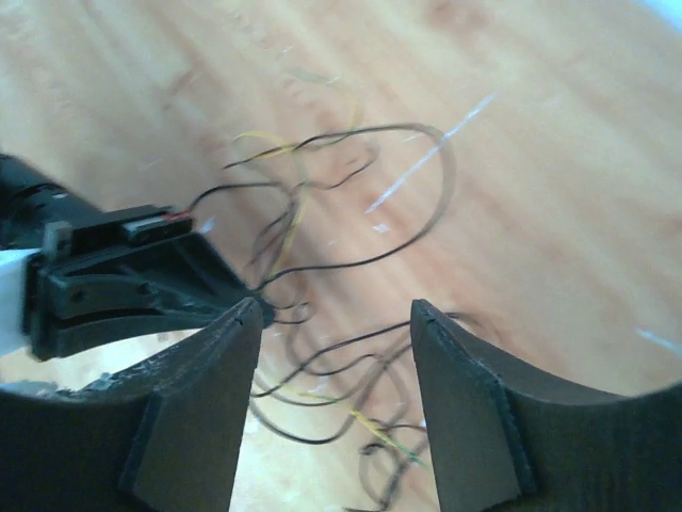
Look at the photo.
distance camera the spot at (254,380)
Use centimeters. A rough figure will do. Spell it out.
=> Thirty-four centimetres
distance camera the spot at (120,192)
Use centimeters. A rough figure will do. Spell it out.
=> Forty centimetres
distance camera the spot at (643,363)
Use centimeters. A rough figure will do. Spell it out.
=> Thirty-one centimetres
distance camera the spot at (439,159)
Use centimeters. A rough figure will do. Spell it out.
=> Thirty-eight centimetres
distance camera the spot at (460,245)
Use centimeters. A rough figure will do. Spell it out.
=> Thirty-five centimetres
